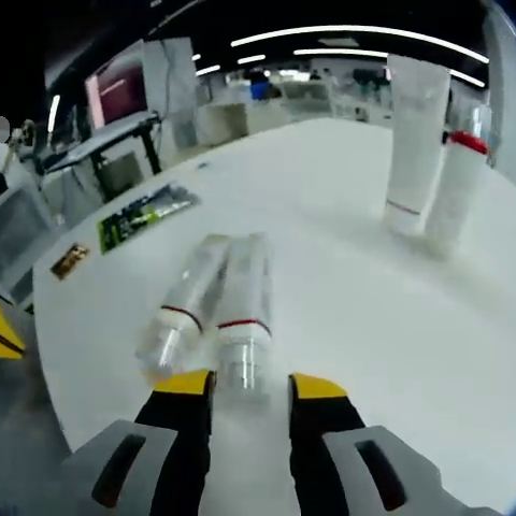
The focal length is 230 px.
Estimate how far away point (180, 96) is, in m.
2.980
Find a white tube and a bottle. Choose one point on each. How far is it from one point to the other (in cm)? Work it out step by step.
White tube: pixel (419, 142), depth ≈ 12.9 cm
Bottle: pixel (243, 316), depth ≈ 13.0 cm
Offset across the image ≈ 20.1 cm
Depth offset = 13.0 − 12.9 = 0.1 cm
Total distance = √(offset across the image² + depth offset²) = √(20.1² + 0.1²) = 20.1 cm
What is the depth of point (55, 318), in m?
0.185
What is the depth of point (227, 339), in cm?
12.3
